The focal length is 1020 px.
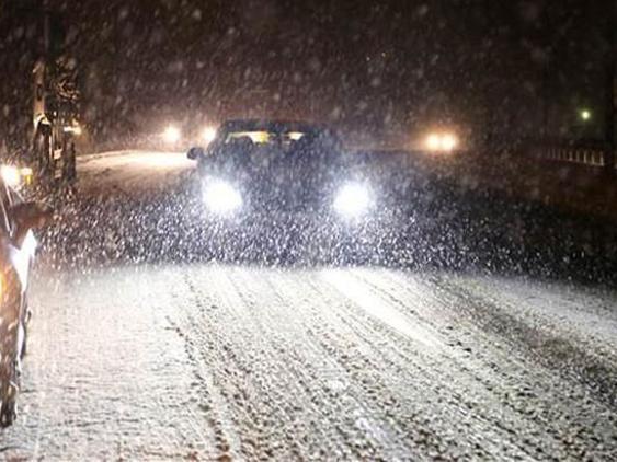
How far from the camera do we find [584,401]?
603 centimetres

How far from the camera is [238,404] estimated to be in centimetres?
593

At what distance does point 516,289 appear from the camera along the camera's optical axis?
34.2 ft

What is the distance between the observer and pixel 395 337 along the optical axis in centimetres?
790

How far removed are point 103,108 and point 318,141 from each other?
173 ft

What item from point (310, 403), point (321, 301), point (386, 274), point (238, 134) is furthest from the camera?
point (238, 134)

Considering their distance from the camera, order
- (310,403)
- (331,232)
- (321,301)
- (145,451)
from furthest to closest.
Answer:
1. (331,232)
2. (321,301)
3. (310,403)
4. (145,451)

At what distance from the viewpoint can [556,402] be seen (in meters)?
6.00

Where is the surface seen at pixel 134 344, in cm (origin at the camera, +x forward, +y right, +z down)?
(758, -128, 83)

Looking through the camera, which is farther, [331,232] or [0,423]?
[331,232]

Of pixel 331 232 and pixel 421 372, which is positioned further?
pixel 331 232

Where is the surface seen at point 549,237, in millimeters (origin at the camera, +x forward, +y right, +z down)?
(15795, 3741, 94)

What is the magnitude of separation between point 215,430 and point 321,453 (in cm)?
67

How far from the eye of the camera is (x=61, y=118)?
859 inches

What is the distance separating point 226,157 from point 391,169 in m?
22.0

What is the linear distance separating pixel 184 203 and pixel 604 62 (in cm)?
1163

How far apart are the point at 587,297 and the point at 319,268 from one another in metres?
3.15

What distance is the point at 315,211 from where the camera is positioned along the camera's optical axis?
1605 centimetres

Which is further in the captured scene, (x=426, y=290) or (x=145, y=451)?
(x=426, y=290)

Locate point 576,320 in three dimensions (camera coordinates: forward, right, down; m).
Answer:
(8.76, 2.31, 0.77)

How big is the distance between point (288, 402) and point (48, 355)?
211cm

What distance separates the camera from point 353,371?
675cm

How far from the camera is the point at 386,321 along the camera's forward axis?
28.2ft
